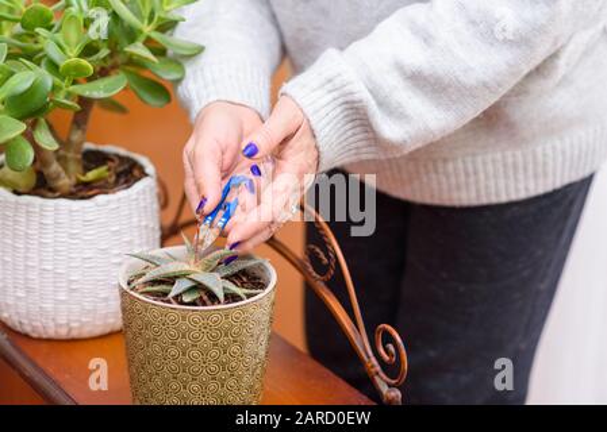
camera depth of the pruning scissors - 4.2 feet
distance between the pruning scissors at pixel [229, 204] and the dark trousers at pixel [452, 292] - 1.4 feet
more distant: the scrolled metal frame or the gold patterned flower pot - the scrolled metal frame
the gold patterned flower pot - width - 0.4 feet
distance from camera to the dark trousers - 5.3 feet
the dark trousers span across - 1.1 feet
